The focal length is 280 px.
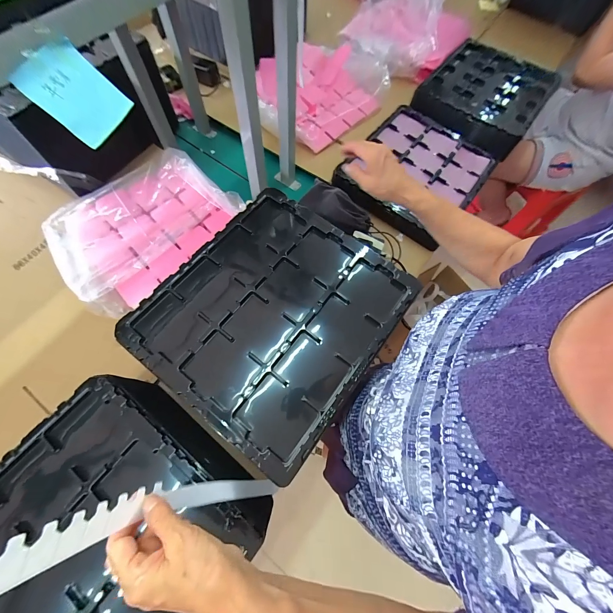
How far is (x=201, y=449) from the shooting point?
412 millimetres

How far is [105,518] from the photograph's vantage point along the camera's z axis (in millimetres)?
235

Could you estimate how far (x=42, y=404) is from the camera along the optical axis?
52.8 centimetres

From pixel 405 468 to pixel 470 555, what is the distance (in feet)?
0.210

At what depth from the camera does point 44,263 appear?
25.71 inches

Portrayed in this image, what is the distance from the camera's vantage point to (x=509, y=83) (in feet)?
2.724

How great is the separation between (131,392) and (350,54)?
106.0cm

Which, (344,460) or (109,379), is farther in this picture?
(344,460)

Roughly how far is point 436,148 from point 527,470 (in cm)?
85.1

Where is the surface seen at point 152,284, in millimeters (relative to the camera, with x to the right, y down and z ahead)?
(-336, -49, 604)

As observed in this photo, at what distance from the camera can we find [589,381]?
148 mm

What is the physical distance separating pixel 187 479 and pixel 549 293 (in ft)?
1.471

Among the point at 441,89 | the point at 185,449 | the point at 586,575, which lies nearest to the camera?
the point at 586,575

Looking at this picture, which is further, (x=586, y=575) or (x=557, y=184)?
(x=557, y=184)

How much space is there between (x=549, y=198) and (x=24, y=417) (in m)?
1.834

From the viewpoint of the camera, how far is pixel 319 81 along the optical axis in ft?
2.942

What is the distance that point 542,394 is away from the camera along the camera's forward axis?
0.162m

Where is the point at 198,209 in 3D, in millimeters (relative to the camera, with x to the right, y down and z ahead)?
(-258, -233, 660)

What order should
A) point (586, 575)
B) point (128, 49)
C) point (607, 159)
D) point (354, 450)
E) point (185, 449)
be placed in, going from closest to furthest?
point (586, 575) < point (185, 449) < point (354, 450) < point (128, 49) < point (607, 159)

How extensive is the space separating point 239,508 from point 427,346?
32.4cm

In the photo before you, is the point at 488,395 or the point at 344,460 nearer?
the point at 488,395

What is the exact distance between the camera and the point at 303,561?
42.28 inches

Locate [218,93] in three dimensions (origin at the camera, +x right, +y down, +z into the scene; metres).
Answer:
(-0.272, -0.663, 0.859)
